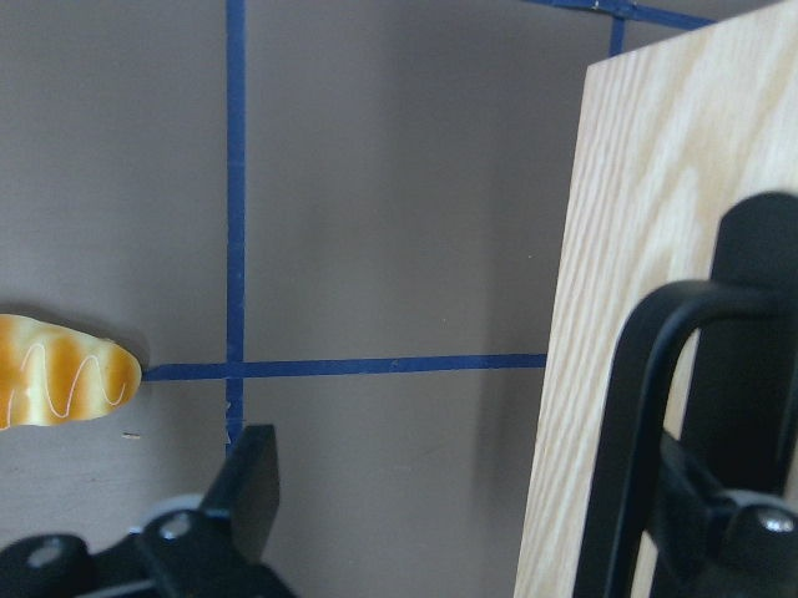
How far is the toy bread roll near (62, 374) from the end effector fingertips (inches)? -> 7.9 in
